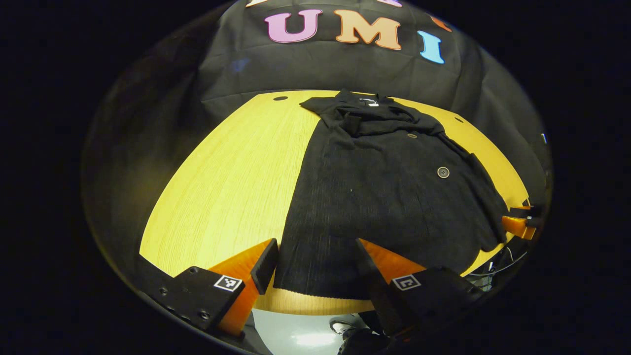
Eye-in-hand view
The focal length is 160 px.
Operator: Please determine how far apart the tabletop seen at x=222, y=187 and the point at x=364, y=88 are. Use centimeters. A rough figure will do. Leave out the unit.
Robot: 82
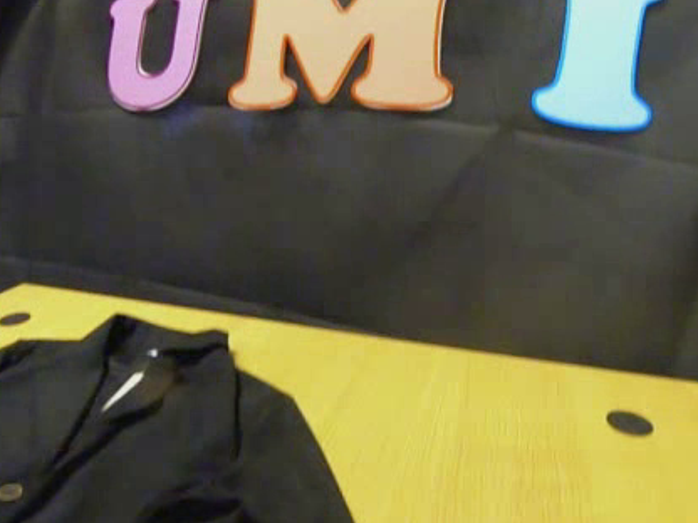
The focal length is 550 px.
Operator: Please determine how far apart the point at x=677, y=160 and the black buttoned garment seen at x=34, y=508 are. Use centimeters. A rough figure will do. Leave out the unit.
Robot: 83
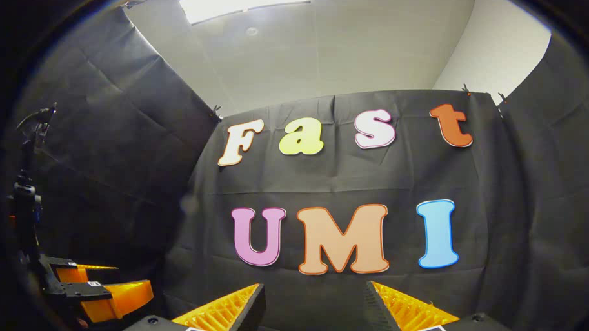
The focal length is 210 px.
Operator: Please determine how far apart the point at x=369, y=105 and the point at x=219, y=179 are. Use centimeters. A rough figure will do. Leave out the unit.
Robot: 92
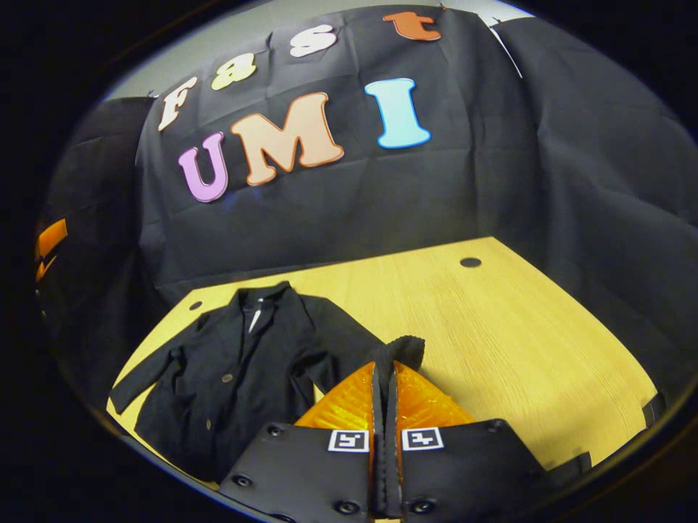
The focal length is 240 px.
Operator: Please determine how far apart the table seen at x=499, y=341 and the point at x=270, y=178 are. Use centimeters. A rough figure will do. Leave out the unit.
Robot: 84
